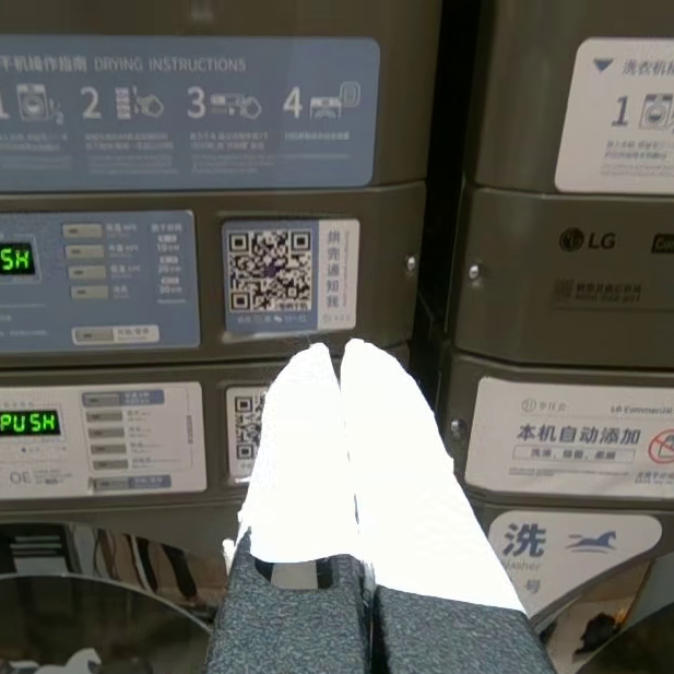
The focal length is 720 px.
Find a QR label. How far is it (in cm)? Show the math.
Position in the image: (269, 252)
Edges: (227, 271), (313, 270)
Apparent span = sqrt((313 - 227)^2 + (271 - 270)^2) = 86 px
True span ≈ 6.4 cm
Distance from the camera = focal length * true span / apparent span = 720 * 6.4 / 86 = 53.6 cm
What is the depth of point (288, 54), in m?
0.464
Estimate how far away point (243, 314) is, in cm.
54.7
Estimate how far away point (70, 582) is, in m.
0.677
